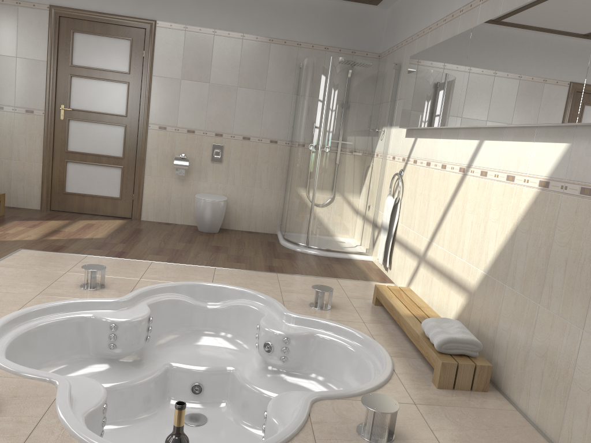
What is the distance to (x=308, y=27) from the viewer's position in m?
5.52

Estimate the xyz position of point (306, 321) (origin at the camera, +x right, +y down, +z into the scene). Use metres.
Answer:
(0.07, 0.62, 3.18)

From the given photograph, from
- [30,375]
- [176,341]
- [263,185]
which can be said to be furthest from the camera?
[263,185]

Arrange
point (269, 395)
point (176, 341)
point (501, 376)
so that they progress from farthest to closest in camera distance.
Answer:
1. point (176, 341)
2. point (269, 395)
3. point (501, 376)

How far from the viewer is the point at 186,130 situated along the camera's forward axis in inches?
220

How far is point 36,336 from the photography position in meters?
2.76

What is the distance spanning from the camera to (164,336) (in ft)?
11.4

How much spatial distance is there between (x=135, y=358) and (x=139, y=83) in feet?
11.0

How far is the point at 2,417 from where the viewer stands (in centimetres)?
182

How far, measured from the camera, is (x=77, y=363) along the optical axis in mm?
2972

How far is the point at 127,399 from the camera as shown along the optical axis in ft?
9.69

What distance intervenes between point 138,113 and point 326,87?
6.85 ft

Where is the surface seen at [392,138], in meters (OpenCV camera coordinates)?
(0.92, -0.79, 4.85)

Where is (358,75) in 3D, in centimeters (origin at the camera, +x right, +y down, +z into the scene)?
(59, -137, 480)

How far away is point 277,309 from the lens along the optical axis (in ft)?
10.9

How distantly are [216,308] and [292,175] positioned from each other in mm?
2054

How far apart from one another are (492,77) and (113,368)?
108 inches

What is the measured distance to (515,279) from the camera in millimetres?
2521

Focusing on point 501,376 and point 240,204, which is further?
point 240,204

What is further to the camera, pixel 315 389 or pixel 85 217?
pixel 85 217

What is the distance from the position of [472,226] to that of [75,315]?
237 centimetres

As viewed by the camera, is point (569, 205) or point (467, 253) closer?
point (569, 205)

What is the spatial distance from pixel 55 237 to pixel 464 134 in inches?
136
